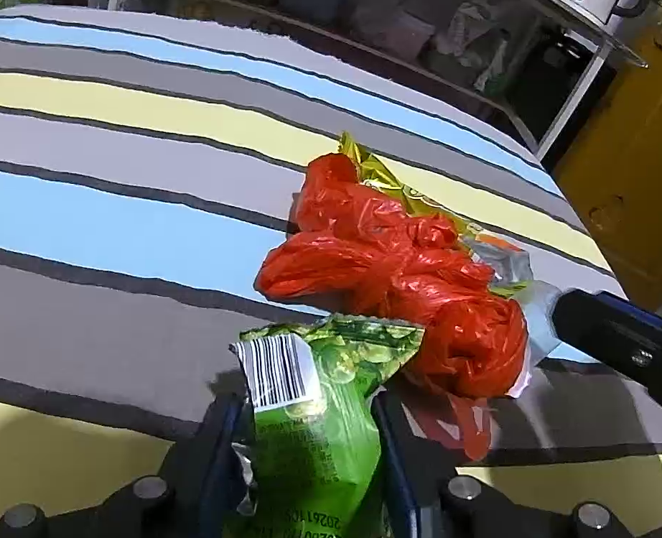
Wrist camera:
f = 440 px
point (33, 444) depth (from camera): 3.7 in
camera range to point (372, 332): 4.6 in
3D distance between point (372, 332) and point (408, 447): 1.3 in
point (408, 447) camera range: 3.6 in
point (565, 189) distance to camera: 41.0 in
